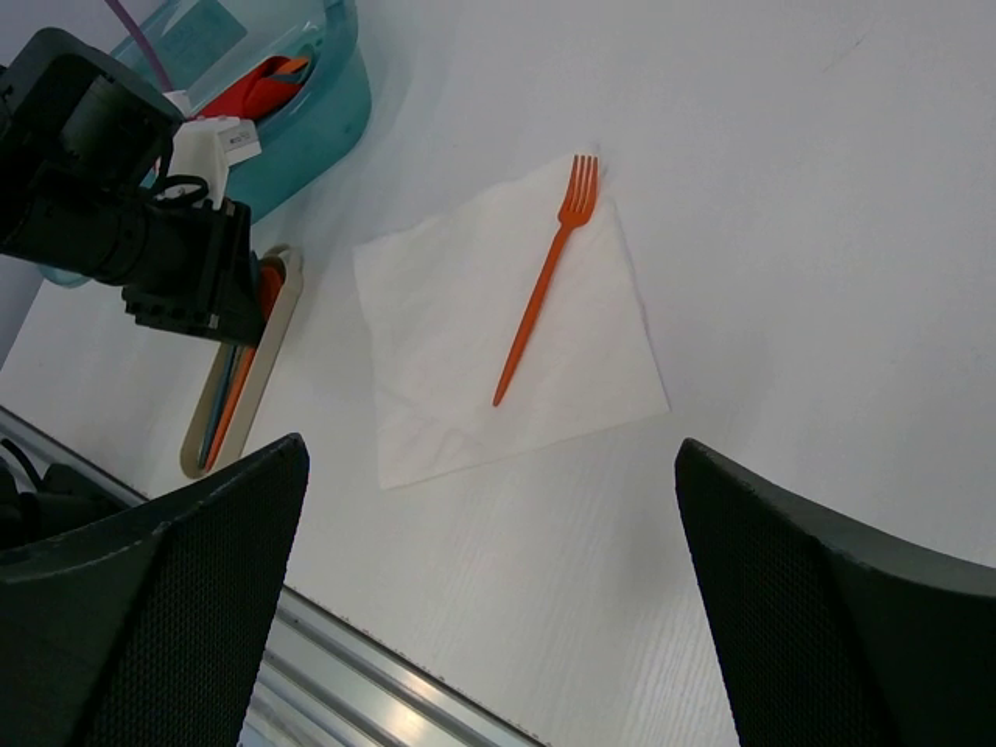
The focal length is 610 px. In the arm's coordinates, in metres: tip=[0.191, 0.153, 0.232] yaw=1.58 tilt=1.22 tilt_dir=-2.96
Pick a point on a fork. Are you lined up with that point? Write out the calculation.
Fork: at (582, 187)
Going straight down, the gripper lands at: (667, 514)
Error right in the image ≈ -0.037 m
Error up in the image ≈ 0.215 m
Image right, in the arm's axes = (cos(yaw), sin(yaw)) = (cos(1.58), sin(1.58)) = (-0.009, 1.000)
Image up, in the arm's axes = (-sin(yaw), cos(yaw)) = (-1.000, -0.009)
Move = error right · image right + error up · image up = -0.037 · (-0.009, 1.000) + 0.215 · (-1.000, -0.009) = (-0.215, -0.039) m
Target = tip + move = (0.191, 0.153) + (-0.215, -0.039) = (-0.024, 0.114) m
Length of the move = √((-0.215)² + (-0.039)²) = 0.219 m
Lined up (within 0.02 m)? 0.219 ≥ 0.02, so no
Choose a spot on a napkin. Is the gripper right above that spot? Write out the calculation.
Napkin: at (444, 287)
Going straight down, the gripper lands at: (667, 514)
Error right in the image ≈ -0.146 m
Error up in the image ≈ 0.166 m
Image right, in the arm's axes = (cos(yaw), sin(yaw)) = (cos(1.58), sin(1.58)) = (-0.009, 1.000)
Image up, in the arm's axes = (-sin(yaw), cos(yaw)) = (-1.000, -0.009)
Move = error right · image right + error up · image up = -0.146 · (-0.009, 1.000) + 0.166 · (-1.000, -0.009) = (-0.165, -0.147) m
Target = tip + move = (0.191, 0.153) + (-0.165, -0.147) = (0.026, 0.006) m
Length of the move = √((-0.165)² + (-0.147)²) = 0.221 m
Lined up (within 0.02 m)? 0.221 ≥ 0.02, so no
